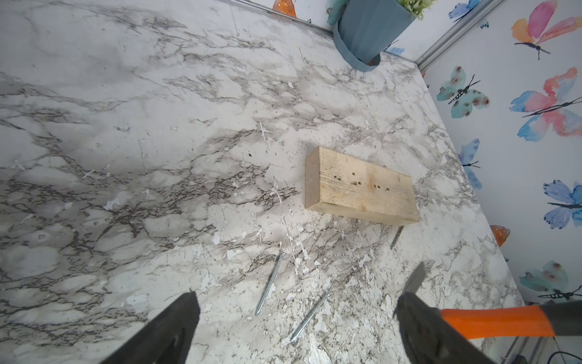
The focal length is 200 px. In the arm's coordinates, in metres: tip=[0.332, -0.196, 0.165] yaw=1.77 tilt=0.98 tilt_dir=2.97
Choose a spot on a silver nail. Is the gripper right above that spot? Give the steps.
Silver nail: pixel (273, 274)
Going straight down, the gripper lands at: (227, 290)
Offset right in the image: about 0.051 m
Offset up in the image: about 0.015 m
Image right, in the arm's axes = (cos(yaw), sin(yaw)) = (cos(1.77), sin(1.77)) = (-0.198, 0.980)
Image up, in the arm's axes = (-sin(yaw), cos(yaw)) = (-0.980, -0.198)
Move = offset right * image right + offset up * image up = 0.051 * (-0.198, 0.980) + 0.015 * (-0.980, -0.198) = (-0.025, 0.047) m
Target = tip + move = (0.332, -0.196) + (-0.025, 0.047) = (0.307, -0.149) m
Distance to move = sqrt((-0.025)^2 + 0.047^2) = 0.053 m
Lined up (within 0.02 m)? 0.053 >= 0.02, so no
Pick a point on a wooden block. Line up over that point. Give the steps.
Wooden block: pixel (350, 187)
Going straight down, the gripper lands at: (227, 290)
Offset right in the image: about 0.147 m
Offset up in the image: about 0.122 m
Image right, in the arm's axes = (cos(yaw), sin(yaw)) = (cos(1.77), sin(1.77)) = (-0.198, 0.980)
Image up, in the arm's axes = (-sin(yaw), cos(yaw)) = (-0.980, -0.198)
Move = offset right * image right + offset up * image up = 0.147 * (-0.198, 0.980) + 0.122 * (-0.980, -0.198) = (-0.149, 0.120) m
Target = tip + move = (0.332, -0.196) + (-0.149, 0.120) = (0.183, -0.076) m
Distance to move = sqrt((-0.149)^2 + 0.120^2) = 0.191 m
Lined up before moving (within 0.02 m)? 0.191 >= 0.02, so no
